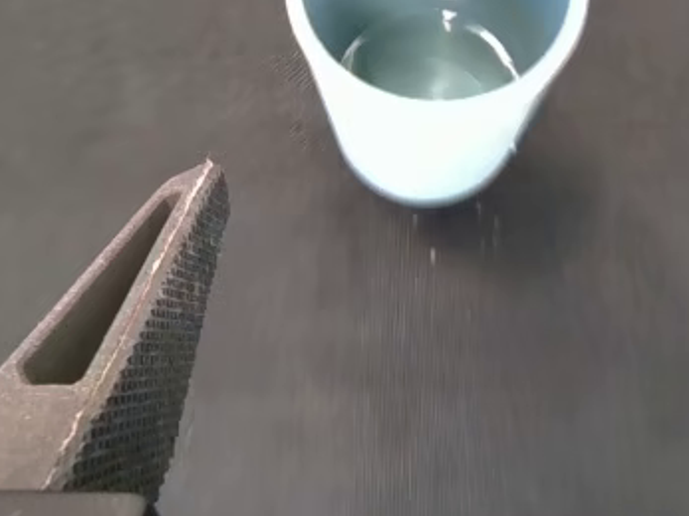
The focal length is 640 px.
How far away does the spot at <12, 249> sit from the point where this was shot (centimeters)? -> 25.9 cm
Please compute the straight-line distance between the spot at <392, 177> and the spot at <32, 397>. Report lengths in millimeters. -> 144 mm
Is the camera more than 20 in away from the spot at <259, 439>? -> nope
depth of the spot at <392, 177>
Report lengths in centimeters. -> 20.8 cm
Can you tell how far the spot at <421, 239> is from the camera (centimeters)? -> 24.2 cm
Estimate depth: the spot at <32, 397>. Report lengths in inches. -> 3.2 in
